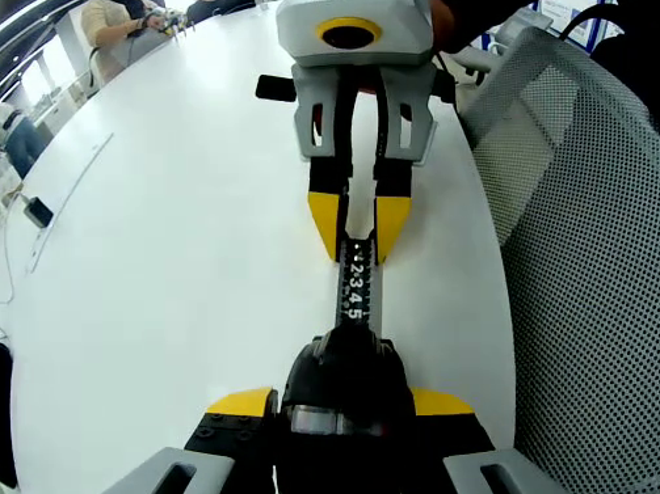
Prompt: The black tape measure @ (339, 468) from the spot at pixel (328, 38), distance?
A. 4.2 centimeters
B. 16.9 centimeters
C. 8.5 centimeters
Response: B

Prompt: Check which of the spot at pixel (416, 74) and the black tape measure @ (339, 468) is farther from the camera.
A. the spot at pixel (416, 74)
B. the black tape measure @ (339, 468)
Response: A

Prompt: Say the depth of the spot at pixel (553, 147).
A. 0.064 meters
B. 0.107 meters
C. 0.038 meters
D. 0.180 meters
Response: D

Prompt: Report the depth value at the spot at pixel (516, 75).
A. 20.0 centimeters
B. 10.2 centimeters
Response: A

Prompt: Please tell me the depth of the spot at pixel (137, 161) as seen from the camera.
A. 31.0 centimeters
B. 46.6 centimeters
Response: A

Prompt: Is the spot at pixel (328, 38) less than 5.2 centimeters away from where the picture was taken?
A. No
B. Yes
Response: A

